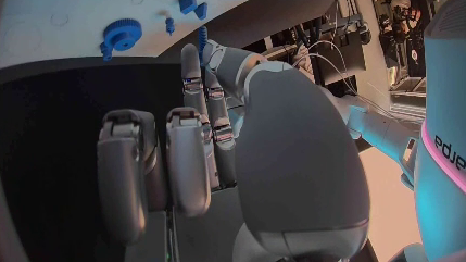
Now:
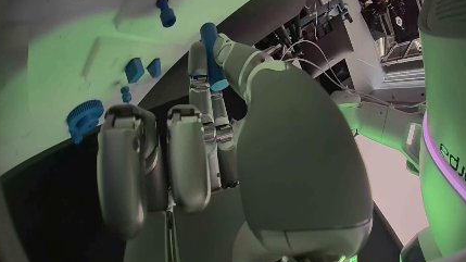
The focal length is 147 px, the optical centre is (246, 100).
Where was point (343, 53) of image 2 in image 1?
[355, 70]
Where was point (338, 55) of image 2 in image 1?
[350, 70]
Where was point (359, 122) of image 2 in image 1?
[363, 126]
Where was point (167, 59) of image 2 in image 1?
[212, 8]
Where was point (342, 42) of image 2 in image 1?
[356, 59]
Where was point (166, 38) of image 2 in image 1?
out of view
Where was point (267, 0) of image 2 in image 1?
out of view
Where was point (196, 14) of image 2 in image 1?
out of view
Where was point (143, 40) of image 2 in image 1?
out of view
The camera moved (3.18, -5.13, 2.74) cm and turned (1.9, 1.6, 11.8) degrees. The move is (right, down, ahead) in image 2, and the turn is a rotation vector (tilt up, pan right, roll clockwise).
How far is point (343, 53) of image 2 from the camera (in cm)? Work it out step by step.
In image 1: (355, 70)
Lens distortion: too large to triangulate
Estimated depth: about 124.1 cm
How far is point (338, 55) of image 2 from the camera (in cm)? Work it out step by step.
In image 1: (350, 70)
Lens distortion: too large to triangulate
Estimated depth: about 124.7 cm
